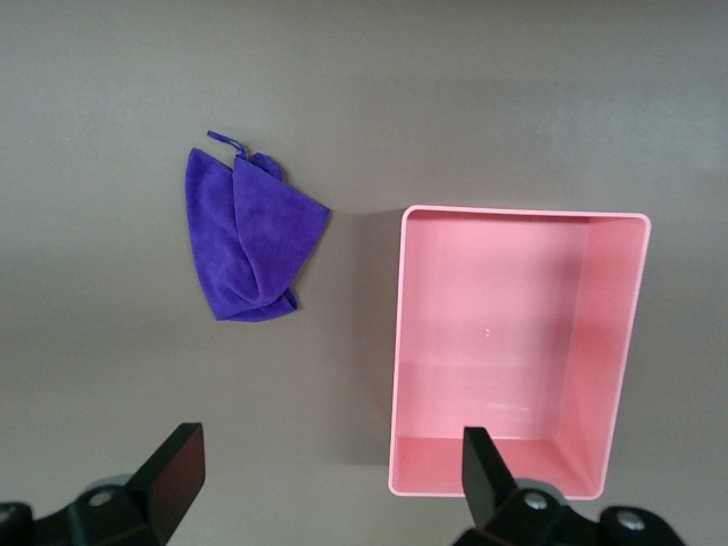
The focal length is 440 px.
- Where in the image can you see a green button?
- I can't see the green button here.
